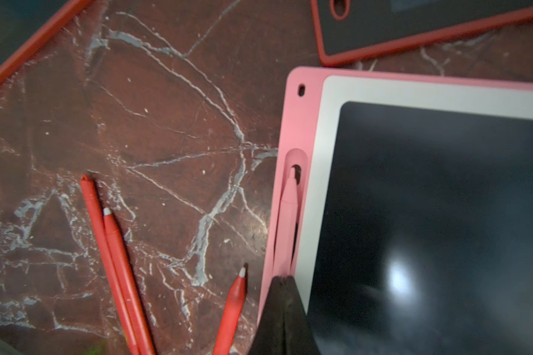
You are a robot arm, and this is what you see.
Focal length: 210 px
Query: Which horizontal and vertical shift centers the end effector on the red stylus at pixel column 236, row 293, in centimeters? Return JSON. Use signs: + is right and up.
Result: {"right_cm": -2.4, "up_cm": -1.5}
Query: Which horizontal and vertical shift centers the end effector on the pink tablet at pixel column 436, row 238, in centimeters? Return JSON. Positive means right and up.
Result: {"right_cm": 6.1, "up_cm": 2.8}
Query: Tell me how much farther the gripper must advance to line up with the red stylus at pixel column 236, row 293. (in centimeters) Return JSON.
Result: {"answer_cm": 0.7}
